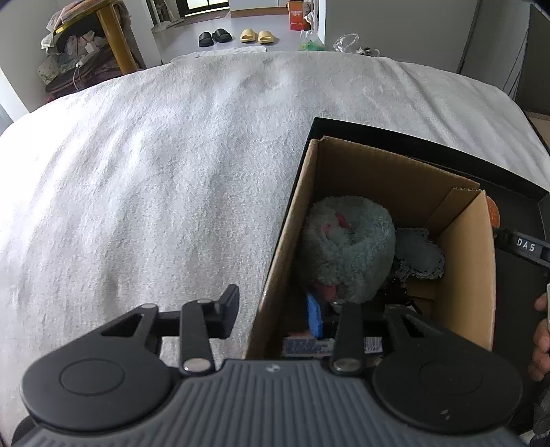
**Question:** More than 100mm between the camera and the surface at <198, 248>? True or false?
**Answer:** true

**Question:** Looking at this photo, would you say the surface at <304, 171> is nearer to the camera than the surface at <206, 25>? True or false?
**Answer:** true

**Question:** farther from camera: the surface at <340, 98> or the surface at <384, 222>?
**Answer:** the surface at <340, 98>

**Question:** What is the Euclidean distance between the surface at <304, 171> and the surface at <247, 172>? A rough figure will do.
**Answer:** 141mm

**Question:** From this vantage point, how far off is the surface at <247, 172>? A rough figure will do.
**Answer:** 285mm

